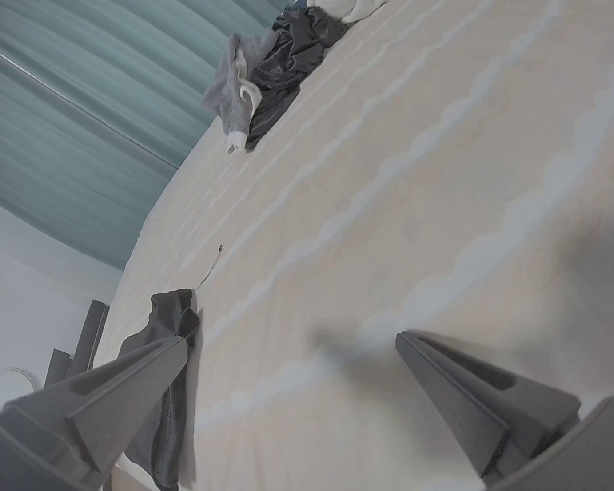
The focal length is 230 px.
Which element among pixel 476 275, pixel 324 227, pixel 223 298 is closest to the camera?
pixel 476 275

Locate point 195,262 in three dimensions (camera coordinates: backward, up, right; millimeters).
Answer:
(-307, -26, -158)

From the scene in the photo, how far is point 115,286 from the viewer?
2.064 metres

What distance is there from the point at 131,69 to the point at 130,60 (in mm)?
61

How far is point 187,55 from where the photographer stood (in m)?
1.031

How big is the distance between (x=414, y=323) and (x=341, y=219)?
0.263ft

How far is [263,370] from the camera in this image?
14.0cm

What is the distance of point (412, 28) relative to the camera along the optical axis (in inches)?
7.19

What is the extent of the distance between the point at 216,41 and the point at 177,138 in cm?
73.3

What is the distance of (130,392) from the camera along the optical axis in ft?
0.171

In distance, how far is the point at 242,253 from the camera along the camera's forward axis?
0.734 feet

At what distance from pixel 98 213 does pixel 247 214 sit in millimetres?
2328

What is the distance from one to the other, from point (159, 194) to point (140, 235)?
25.44 inches

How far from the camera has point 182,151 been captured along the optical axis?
1495 millimetres

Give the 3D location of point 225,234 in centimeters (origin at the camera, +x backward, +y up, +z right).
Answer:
(-27.4, 1.3, -10.1)

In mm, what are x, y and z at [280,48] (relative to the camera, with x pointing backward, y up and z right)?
(-323, 351, -41)

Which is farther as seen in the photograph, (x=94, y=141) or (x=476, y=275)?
(x=94, y=141)

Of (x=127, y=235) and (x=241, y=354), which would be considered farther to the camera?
(x=127, y=235)

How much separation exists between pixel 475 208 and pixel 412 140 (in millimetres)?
65

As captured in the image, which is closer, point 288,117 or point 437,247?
point 437,247

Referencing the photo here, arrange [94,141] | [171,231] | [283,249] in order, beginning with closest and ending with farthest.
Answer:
[283,249], [171,231], [94,141]

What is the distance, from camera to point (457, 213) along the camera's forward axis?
0.327 feet

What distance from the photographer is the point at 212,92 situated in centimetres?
38.0
